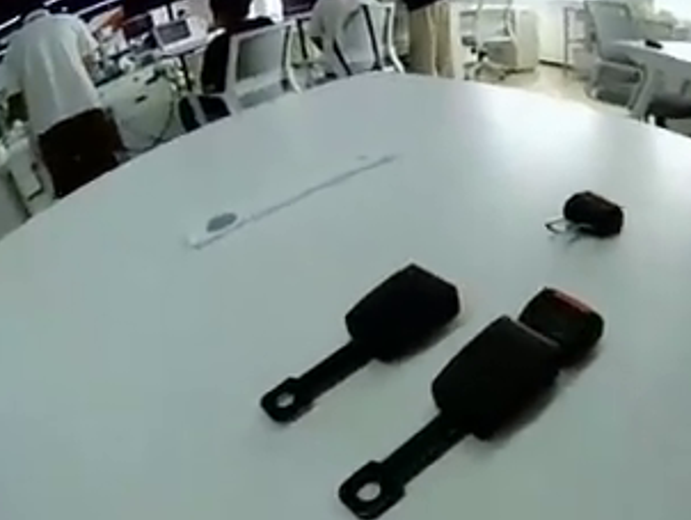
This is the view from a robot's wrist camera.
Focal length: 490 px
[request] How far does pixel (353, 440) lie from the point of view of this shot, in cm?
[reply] 27.9
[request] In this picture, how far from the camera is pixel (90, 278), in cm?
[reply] 53.5
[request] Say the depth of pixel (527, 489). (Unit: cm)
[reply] 22.9
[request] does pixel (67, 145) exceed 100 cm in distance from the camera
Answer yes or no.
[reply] yes
